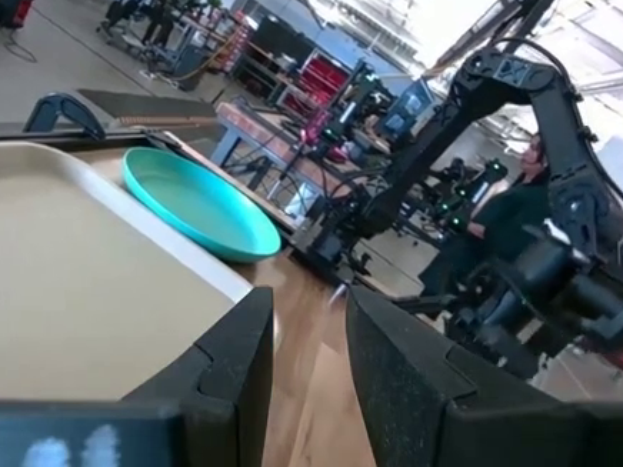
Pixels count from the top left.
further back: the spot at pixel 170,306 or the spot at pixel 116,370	spot at pixel 170,306
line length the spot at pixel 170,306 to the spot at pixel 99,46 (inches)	206.1
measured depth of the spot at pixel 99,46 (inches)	186.7
